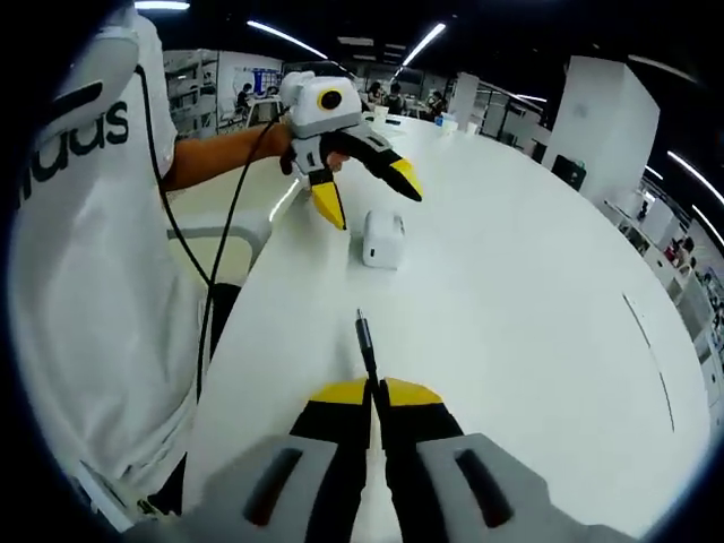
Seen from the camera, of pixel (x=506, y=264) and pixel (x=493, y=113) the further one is pixel (x=493, y=113).
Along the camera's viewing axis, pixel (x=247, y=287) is 185 mm out.
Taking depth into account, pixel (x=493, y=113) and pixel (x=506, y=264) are 7403 mm apart.
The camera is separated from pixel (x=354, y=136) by 237 mm.
